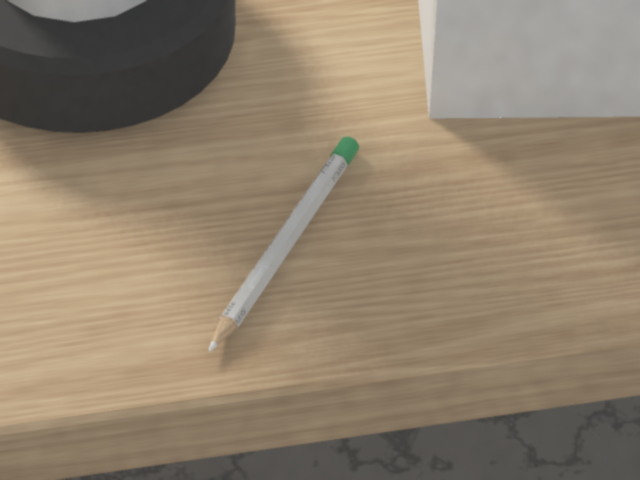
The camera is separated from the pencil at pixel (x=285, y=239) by 80 cm.
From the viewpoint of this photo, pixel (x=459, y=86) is 84 cm away.
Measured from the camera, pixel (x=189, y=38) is 83 cm away.
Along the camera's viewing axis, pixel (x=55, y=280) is 79 cm out.
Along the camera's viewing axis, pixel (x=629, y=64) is 83 cm out.
